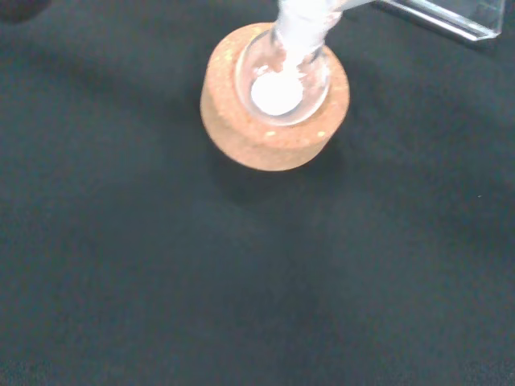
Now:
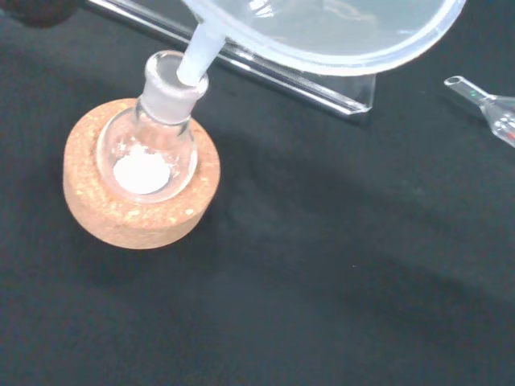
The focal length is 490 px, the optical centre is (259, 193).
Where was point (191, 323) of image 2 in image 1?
[319, 241]
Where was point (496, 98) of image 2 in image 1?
out of view
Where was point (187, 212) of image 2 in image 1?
[319, 134]
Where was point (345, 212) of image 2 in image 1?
[470, 142]
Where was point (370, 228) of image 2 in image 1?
[496, 159]
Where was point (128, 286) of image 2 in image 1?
[261, 204]
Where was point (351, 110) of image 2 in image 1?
[477, 36]
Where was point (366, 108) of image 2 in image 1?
[494, 33]
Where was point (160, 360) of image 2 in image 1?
[293, 272]
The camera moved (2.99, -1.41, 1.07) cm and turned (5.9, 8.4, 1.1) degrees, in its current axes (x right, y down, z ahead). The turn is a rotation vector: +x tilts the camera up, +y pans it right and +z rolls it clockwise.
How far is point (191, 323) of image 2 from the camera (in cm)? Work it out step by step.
In image 1: (319, 241)
Lens distortion: small
Corrected for the turn = (319, 241) rotated by (-5.9, -8.4, -1.1) degrees = (249, 292)
Shift in x = 249 - 191 = 58 px
Pixels from centre = 249 - 259 = -10 px
Depth = (focal length * move right - pixels from centre * move ahead) / shift = (490 * 2.99 - (-10) * 1.07) / 58 = (1465.1 - (-10.7)) / 58 = 1475.8 / 58 = 25.4 cm
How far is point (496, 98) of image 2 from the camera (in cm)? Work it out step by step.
In image 1: out of view, so can't triangulate
Depth ≈ 42.3 cm
